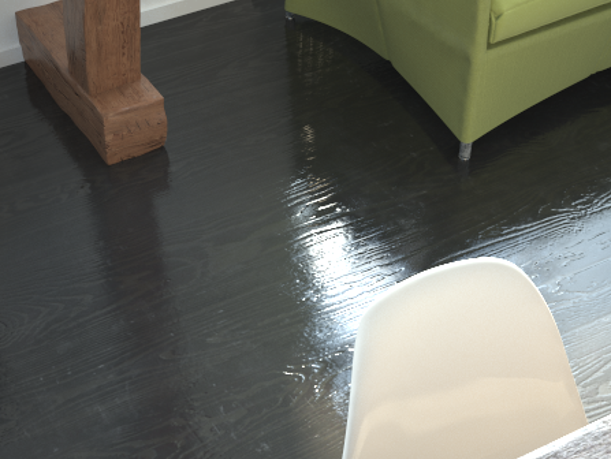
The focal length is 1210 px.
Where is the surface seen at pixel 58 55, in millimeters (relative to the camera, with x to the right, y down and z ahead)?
(-667, -469, 3265)

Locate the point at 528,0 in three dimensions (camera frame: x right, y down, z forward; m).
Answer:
(0.53, -0.54, 2.98)

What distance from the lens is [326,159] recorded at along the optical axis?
10.4 feet

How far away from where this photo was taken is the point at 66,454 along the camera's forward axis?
7.76ft

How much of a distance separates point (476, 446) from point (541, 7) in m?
1.57

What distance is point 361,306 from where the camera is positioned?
8.92 feet

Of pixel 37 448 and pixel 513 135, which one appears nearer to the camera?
pixel 37 448

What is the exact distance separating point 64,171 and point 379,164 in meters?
0.81

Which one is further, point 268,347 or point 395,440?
point 268,347

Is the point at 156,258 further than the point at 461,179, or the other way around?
the point at 461,179

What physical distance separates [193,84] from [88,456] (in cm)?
139

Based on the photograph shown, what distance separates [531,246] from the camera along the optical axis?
2888 millimetres

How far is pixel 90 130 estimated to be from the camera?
3167 mm

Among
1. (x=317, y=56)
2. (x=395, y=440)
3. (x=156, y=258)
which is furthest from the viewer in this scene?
(x=317, y=56)

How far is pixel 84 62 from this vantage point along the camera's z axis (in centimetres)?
305

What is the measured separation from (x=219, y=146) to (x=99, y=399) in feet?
3.09

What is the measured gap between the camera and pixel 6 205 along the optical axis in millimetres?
2999

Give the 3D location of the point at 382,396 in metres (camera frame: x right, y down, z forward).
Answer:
(0.10, 0.21, 1.56)

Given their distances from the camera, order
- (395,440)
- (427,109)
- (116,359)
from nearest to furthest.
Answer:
1. (395,440)
2. (116,359)
3. (427,109)

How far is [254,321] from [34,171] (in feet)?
2.67

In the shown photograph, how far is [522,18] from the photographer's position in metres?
2.98

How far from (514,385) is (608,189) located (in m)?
1.49

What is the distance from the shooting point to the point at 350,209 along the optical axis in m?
2.99
